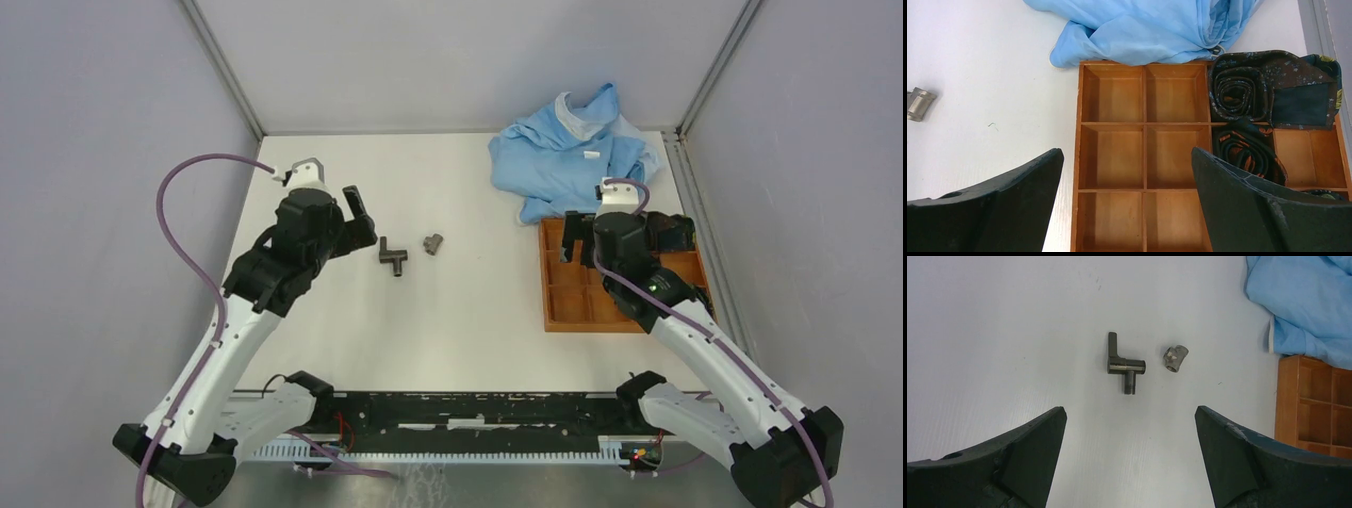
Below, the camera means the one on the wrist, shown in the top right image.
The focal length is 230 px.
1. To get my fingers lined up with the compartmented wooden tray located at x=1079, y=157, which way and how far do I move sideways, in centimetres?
6.0 cm left to line up with the compartmented wooden tray located at x=1079, y=157.
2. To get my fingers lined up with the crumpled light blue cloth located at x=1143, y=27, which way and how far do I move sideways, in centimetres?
1.9 cm right to line up with the crumpled light blue cloth located at x=1143, y=27.
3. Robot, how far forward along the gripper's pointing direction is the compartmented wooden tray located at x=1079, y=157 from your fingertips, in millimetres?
69 mm forward.
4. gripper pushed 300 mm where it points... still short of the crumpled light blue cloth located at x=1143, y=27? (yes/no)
no
